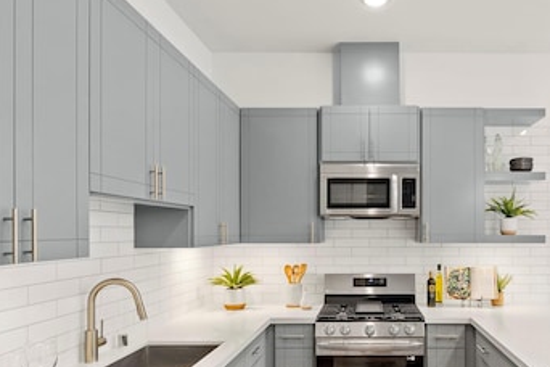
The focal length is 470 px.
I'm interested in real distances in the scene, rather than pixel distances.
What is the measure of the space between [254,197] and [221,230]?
1.55 ft

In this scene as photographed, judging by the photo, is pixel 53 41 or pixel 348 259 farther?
pixel 348 259

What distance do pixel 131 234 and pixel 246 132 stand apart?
127 centimetres

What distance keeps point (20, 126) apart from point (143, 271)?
1.51m

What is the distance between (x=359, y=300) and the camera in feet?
11.6

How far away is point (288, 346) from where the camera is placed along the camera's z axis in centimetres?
312

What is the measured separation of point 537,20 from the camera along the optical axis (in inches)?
114

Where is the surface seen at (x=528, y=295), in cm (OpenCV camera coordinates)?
(198, 87, 328)

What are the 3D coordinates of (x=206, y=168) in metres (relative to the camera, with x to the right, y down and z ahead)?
(-0.38, -0.08, 2.98)

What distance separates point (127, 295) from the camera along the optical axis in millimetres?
2628

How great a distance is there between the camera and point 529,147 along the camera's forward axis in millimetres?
3412

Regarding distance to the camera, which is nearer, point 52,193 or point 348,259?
point 52,193

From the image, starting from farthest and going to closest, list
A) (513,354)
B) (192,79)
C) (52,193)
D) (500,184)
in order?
(500,184) → (192,79) → (513,354) → (52,193)

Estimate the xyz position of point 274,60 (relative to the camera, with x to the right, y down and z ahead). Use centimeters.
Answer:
(3, -96, 389)

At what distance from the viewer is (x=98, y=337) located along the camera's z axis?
2.30 m

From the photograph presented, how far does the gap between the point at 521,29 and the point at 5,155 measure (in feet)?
10.1

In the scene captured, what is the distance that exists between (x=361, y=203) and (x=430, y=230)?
0.55 meters

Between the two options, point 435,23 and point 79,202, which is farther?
point 435,23

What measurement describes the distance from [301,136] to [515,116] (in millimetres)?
1589

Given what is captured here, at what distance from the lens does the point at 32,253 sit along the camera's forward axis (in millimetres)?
1441

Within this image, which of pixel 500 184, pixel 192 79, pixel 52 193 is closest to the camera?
pixel 52 193

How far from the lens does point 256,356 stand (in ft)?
9.29

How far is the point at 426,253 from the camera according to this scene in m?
3.50
